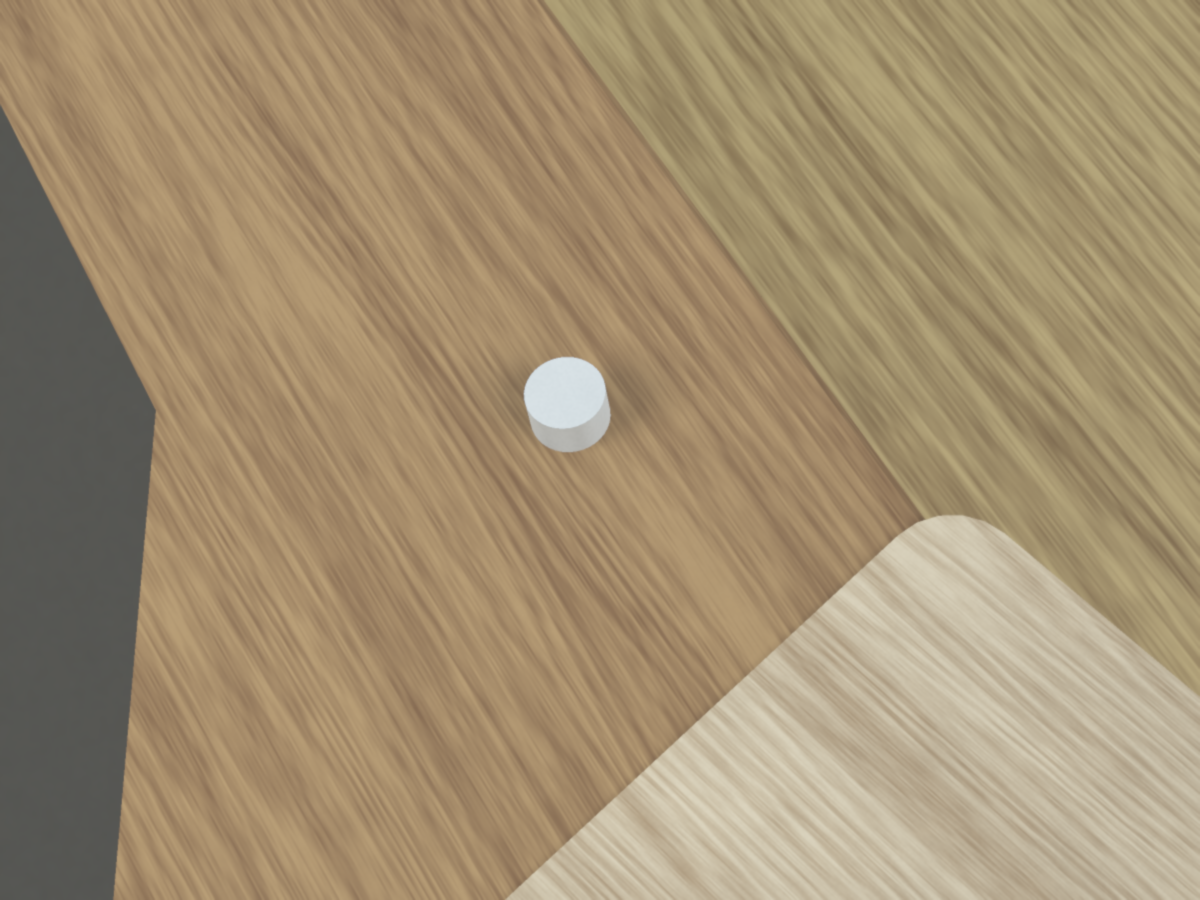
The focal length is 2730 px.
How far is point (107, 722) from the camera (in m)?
0.457
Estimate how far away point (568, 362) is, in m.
0.640
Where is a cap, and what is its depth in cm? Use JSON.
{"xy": [567, 404], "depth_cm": 63.4}
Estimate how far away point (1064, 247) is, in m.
1.585
